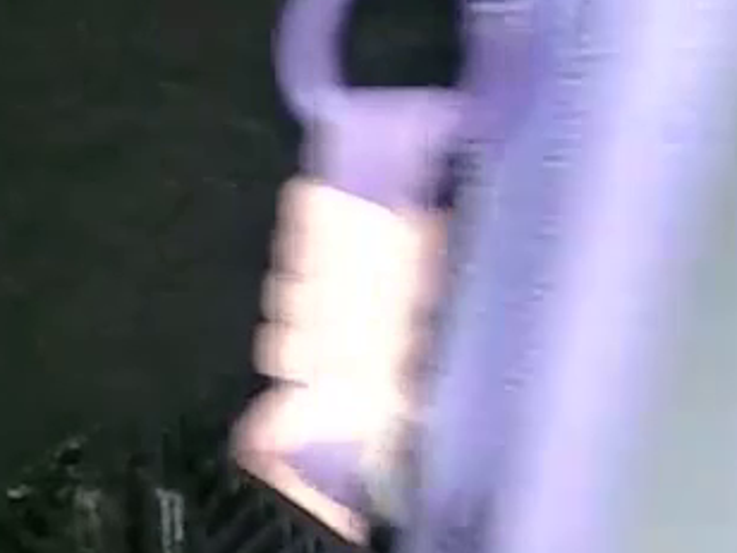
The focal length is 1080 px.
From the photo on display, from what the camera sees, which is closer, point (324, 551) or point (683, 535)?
point (324, 551)

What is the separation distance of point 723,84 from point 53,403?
87mm

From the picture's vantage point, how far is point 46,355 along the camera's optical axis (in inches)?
5.05

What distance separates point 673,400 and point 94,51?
0.085 metres

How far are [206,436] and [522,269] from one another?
0.141 ft

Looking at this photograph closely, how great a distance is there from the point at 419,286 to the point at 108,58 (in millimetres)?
46

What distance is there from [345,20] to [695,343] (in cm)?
6.1

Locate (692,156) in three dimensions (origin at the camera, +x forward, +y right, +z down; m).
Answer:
(0.134, 0.037, -0.014)

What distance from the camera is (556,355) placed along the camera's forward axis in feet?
0.406

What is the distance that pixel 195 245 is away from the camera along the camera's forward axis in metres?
0.127

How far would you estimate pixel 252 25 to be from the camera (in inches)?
4.68

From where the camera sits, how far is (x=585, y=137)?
4.70 inches

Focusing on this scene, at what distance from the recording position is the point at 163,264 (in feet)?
0.416

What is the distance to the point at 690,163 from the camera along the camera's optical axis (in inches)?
5.30

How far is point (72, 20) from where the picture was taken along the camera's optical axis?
11.5 centimetres

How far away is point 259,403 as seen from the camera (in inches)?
5.35

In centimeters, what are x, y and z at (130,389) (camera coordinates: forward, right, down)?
(13.2, -2.9, 1.4)

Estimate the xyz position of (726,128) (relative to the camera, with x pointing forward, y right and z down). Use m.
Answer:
(0.134, 0.041, -0.017)

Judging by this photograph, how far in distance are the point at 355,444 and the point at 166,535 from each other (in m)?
0.030
